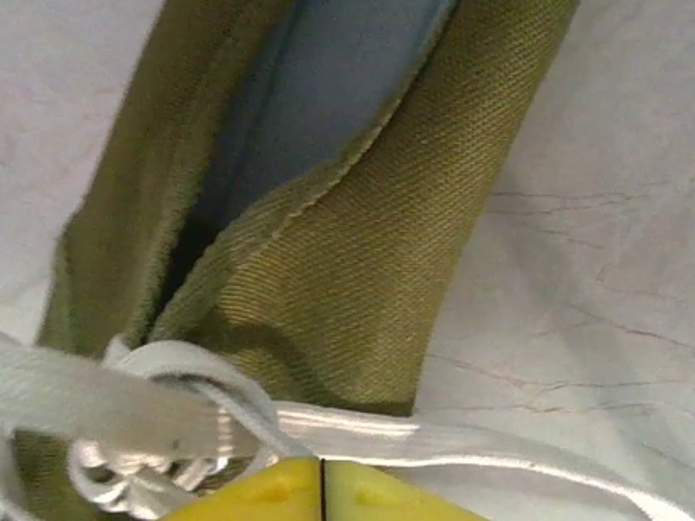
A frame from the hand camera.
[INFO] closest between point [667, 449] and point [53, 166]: Point [667, 449].
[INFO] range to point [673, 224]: 14.7 cm.
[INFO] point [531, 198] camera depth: 15.7 cm.
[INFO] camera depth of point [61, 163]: 20.8 cm.
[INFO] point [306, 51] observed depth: 14.5 cm.
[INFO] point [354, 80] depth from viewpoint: 14.6 cm.
